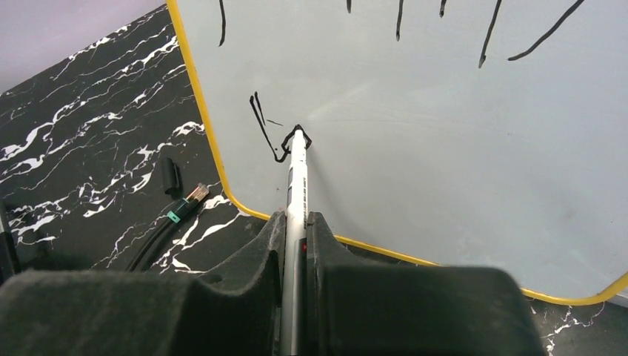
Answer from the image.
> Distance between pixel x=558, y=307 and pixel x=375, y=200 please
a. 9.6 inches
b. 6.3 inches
b
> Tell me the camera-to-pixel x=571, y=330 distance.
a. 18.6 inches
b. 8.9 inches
b
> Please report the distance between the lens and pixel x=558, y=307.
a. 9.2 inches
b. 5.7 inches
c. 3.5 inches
a
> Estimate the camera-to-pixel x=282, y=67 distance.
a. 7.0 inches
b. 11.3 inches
a
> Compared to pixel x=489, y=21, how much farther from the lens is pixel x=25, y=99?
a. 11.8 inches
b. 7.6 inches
a
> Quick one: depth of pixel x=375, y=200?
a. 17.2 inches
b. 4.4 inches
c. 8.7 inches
c
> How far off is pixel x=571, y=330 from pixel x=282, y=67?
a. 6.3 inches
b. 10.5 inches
b
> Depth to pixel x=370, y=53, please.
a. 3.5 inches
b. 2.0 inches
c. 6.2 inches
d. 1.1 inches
c
